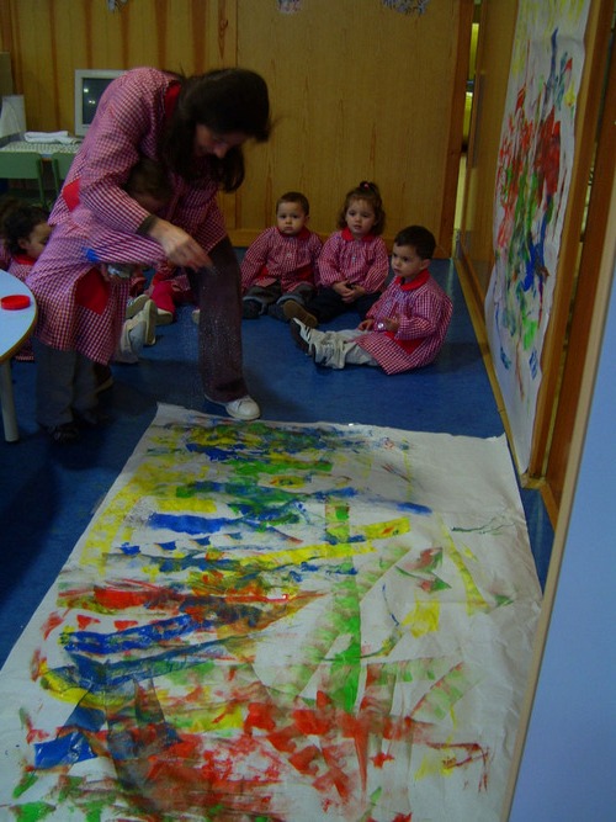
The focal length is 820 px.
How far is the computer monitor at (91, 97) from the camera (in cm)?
411.3
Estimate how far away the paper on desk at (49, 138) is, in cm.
402.0
